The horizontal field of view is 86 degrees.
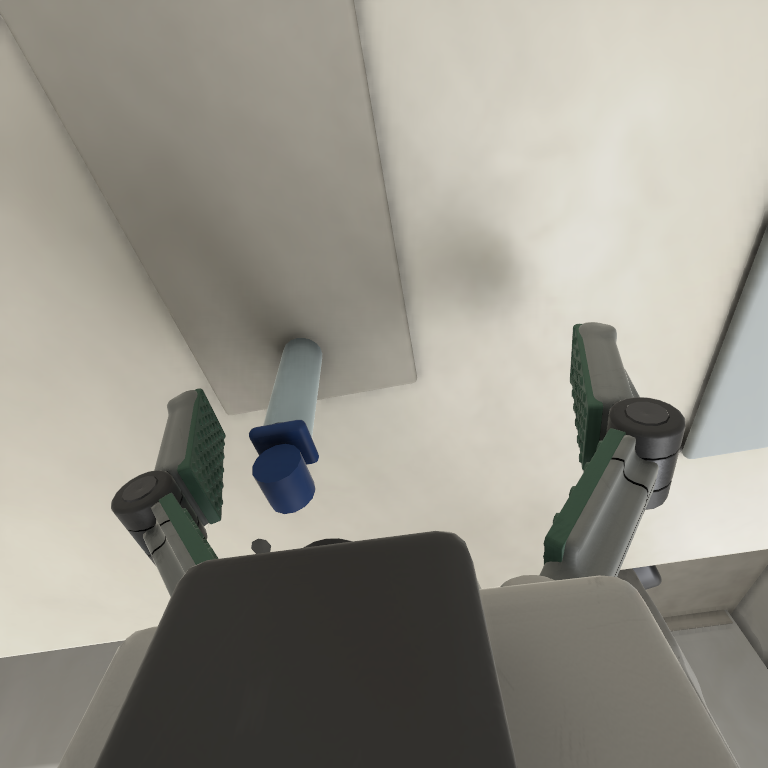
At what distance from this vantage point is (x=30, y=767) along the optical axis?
81.9 centimetres

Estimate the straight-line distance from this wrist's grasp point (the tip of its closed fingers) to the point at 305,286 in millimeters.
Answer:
53

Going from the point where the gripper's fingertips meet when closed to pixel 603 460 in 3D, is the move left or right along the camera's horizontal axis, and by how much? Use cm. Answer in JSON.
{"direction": "right", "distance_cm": 4.8}

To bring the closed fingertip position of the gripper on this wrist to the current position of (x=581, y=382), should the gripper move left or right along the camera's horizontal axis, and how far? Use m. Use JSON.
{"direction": "right", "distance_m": 0.057}

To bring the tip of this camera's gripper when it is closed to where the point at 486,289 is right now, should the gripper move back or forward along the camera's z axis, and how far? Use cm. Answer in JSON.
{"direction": "forward", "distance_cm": 2.1}

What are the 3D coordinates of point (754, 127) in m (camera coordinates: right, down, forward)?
(0.133, -0.092, 0.147)

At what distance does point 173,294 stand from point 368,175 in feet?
0.30

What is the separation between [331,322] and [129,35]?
0.358 feet

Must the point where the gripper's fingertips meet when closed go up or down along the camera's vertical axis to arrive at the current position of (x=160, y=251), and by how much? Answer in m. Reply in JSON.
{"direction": "up", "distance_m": 0.051}

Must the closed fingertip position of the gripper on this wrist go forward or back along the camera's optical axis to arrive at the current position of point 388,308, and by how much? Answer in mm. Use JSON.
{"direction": "forward", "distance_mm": 19}

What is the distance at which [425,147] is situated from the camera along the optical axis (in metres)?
0.14

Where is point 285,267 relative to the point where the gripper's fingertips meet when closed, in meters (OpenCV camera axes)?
(-0.040, -0.047, 0.005)

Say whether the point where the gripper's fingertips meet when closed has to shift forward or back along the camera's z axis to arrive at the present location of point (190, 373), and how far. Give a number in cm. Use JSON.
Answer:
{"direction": "forward", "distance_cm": 4.0}

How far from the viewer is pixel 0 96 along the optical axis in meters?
0.13

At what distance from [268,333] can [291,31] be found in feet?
0.34

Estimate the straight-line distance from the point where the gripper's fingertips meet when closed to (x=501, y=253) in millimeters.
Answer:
74

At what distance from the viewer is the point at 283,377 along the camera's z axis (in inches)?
6.33

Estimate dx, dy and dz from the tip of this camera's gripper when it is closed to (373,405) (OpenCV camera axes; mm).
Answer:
(-6, 12, 58)

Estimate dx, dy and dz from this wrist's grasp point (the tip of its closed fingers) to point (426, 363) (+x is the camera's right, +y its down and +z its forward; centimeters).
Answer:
(2.0, -1.0, 4.3)

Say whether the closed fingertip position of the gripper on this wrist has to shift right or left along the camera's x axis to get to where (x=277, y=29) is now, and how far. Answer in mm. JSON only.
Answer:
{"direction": "left", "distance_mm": 32}
